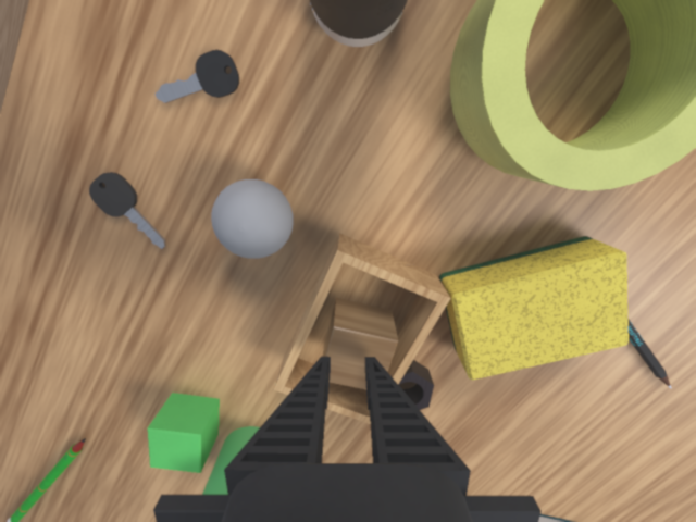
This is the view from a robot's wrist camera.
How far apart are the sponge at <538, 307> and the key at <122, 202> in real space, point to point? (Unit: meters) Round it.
0.25 m
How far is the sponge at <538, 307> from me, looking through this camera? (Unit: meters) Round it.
0.19 m
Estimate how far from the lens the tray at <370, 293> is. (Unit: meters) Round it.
0.22 m
